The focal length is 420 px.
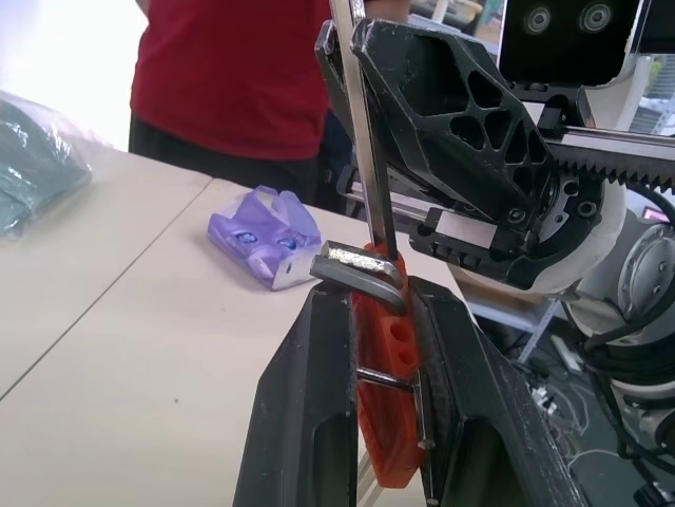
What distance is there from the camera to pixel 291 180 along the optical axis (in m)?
0.862

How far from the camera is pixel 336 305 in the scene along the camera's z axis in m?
0.079

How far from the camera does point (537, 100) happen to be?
0.400 feet

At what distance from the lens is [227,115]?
78.4cm

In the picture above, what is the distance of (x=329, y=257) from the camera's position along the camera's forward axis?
92mm

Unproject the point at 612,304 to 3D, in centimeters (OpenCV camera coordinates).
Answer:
(13.4, 2.4, 20.2)

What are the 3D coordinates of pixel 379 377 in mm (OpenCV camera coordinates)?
(7, 23, 78)

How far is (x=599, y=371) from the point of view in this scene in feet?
0.746

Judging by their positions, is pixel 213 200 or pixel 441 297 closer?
pixel 441 297

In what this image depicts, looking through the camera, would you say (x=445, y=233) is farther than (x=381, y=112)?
Yes

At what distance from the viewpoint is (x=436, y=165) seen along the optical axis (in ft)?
0.303

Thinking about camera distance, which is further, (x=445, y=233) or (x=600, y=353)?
(x=600, y=353)

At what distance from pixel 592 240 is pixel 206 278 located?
0.347 m

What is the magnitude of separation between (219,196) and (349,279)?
57.6 centimetres

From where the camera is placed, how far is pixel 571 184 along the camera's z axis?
13.4 cm

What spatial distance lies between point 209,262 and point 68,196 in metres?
0.187

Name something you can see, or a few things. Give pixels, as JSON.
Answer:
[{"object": "hex key holder", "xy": [388, 412]}]

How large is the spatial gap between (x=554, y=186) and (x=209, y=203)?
1.685 feet
